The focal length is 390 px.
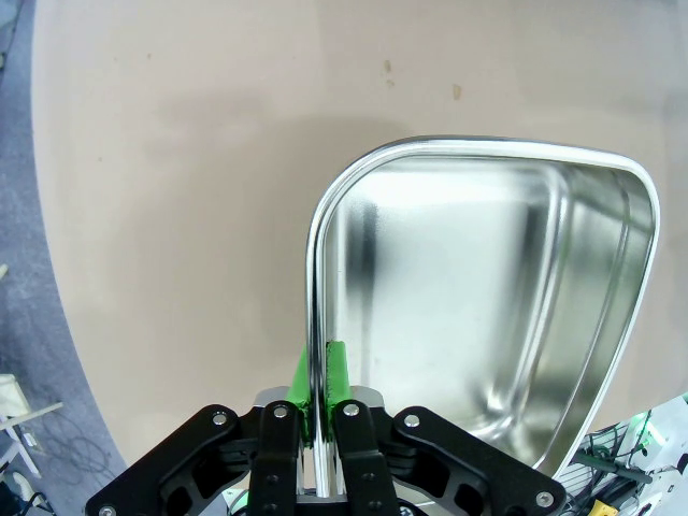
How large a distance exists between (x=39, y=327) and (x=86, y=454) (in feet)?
2.361

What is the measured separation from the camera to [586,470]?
64.0cm

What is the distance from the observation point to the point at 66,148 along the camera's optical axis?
0.271 metres

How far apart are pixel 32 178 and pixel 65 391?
0.932 meters

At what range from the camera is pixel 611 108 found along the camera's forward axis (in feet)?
0.923

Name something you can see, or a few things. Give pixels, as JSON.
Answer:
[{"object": "empty steel airtight container", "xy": [473, 289]}]

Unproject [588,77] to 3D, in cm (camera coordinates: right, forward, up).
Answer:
(23.0, 27.2, 17.1)

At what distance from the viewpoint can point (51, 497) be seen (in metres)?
1.647

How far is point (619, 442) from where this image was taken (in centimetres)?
60.5

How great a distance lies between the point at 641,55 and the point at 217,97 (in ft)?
1.339

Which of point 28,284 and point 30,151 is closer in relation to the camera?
point 30,151

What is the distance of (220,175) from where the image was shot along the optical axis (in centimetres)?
28.9

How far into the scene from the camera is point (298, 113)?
277mm

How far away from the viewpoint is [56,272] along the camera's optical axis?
30.4 cm

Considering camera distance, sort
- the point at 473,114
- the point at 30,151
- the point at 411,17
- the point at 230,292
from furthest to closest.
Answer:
the point at 30,151 → the point at 230,292 → the point at 473,114 → the point at 411,17

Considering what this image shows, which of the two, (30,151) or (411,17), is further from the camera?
(30,151)

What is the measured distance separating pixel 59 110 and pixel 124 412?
1.006 feet

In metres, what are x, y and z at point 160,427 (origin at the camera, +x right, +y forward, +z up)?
(-0.186, 0.361, -0.171)
